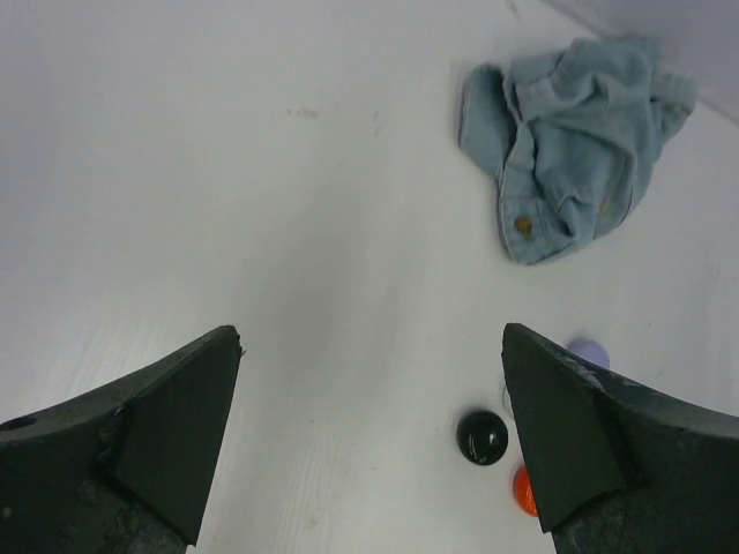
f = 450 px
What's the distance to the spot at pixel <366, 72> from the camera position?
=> Maybe 43 cm.
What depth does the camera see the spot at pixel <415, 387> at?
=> Maybe 41 cm.
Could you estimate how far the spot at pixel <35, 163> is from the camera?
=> 32 cm.
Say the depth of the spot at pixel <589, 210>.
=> It's 45 cm away.
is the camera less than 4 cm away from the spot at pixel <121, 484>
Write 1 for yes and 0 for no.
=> 0
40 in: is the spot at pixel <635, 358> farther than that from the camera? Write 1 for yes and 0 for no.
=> 0
